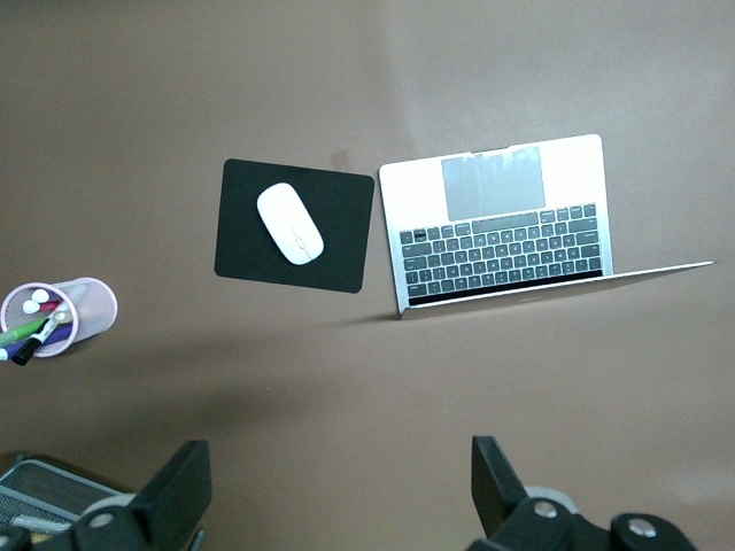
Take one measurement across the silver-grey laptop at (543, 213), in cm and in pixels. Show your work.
Real size ≈ 21.0 cm
Opposite edges: (533, 143), (555, 295)
Apparent size = sqrt((555 - 533)^2 + (295 - 143)^2) = 154 px
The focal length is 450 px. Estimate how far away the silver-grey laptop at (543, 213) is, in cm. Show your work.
Distance from the camera = focal length * real size / apparent size = 450 * 21.0 / 154 = 61.4 cm
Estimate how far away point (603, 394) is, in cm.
64.0
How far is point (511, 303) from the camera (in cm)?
62.5
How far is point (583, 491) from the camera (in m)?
0.655
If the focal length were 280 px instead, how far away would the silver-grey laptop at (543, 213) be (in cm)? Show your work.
Distance from the camera = focal length * real size / apparent size = 280 * 21.0 / 154 = 38.2 cm
